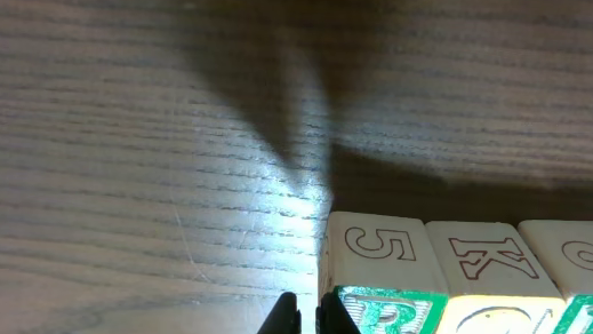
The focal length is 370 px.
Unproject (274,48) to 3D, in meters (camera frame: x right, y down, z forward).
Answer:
(-0.005, -0.029, 0.091)

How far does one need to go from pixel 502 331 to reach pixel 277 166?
75 millimetres

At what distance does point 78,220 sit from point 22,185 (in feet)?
0.061

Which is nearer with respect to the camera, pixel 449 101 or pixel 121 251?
pixel 449 101

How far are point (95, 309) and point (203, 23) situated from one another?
11.9 centimetres

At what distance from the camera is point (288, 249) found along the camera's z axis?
124 millimetres

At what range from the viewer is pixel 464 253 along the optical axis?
0.332 ft

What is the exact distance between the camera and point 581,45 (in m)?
0.088

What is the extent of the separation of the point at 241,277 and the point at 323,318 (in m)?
0.059

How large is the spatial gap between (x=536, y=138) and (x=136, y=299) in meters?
0.145

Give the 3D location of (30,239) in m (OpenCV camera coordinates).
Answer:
(-0.090, 0.025, 0.126)

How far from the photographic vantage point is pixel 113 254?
12.8cm

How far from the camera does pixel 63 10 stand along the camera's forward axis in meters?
0.088

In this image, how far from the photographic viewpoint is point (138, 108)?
10.0 cm

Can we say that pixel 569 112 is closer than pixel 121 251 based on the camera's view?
Yes

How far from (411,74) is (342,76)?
0.017 meters

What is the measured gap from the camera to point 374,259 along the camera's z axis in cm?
9.7

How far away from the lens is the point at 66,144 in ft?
0.349

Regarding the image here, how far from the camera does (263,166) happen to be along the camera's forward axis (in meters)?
0.108

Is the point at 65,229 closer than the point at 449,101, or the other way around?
the point at 449,101

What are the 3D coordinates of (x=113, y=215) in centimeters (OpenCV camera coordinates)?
(-5.9, 1.6, 11.9)
